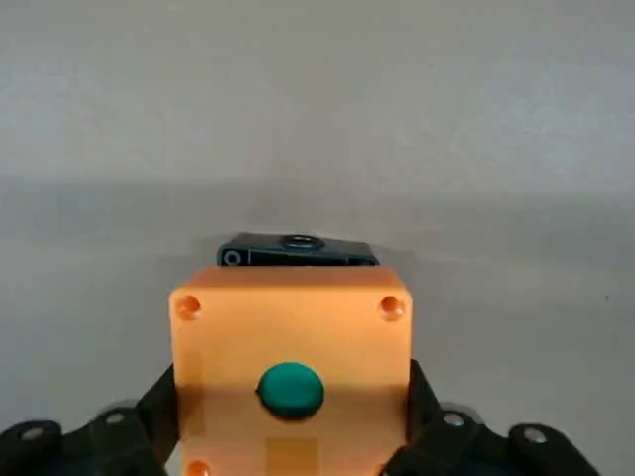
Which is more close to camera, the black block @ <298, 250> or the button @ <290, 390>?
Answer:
button
